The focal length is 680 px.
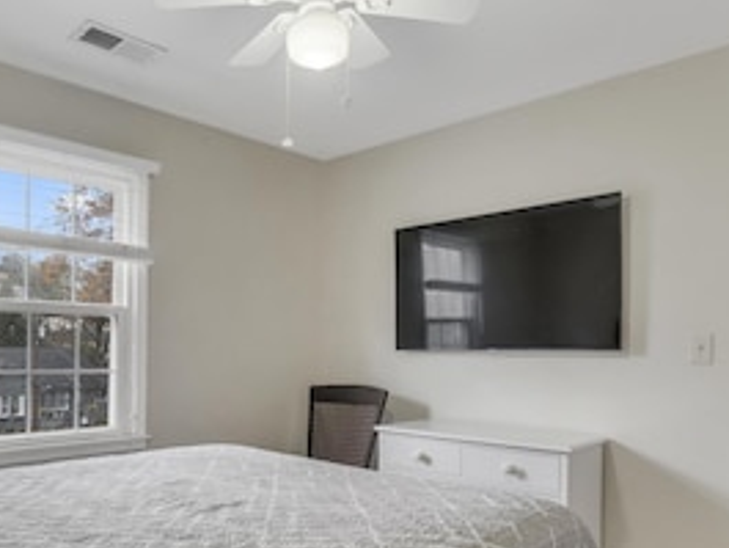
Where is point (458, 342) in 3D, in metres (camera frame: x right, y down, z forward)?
(0.48, 0.39, 3.71)

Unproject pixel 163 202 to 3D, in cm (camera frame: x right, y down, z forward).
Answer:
(-106, -35, 354)

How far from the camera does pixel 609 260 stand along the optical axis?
3250 millimetres

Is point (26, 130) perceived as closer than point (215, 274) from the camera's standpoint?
Yes

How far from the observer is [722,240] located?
2990 mm

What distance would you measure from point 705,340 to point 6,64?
3219mm

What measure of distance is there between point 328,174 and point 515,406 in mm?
1902

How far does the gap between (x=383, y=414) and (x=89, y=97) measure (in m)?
2.29

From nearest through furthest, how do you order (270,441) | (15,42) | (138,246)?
(15,42) < (138,246) < (270,441)

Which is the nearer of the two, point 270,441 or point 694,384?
point 694,384

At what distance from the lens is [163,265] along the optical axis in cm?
350

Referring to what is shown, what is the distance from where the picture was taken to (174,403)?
11.4ft

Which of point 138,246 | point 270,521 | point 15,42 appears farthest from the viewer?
point 138,246

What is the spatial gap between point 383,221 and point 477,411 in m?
1.26

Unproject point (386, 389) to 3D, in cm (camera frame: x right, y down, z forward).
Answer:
(11, 71, 404)

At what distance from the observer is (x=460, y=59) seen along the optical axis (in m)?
3.10

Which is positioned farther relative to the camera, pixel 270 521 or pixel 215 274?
pixel 215 274

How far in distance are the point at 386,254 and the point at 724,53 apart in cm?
188

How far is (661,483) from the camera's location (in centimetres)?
303

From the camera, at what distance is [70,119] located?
320 centimetres

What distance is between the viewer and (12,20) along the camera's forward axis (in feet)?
8.72

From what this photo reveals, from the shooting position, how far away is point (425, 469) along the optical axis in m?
3.29

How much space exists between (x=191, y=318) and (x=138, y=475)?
164 cm
